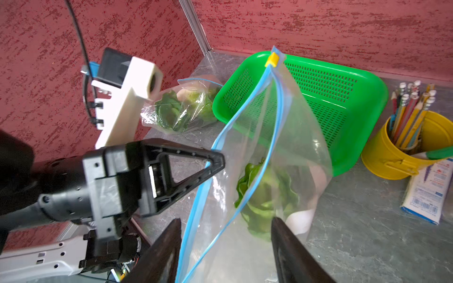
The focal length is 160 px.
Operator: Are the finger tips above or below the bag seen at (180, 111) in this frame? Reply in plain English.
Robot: In the frame, the finger tips are below the bag seen at (180, 111).
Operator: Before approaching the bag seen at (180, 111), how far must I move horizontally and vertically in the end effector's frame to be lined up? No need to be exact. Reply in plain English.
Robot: The in-plane displacement from the gripper axis to the bag seen at (180, 111) amounts to 13 cm to the left and 5 cm down.
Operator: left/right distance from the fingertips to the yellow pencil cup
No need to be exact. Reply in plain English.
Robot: The arm's lateral step to align the jaws with the yellow pencil cup is 32 cm to the right.
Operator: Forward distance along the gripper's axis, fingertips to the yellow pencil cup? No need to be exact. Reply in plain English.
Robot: Looking down the gripper's axis, the fingertips are behind the yellow pencil cup by 19 cm.
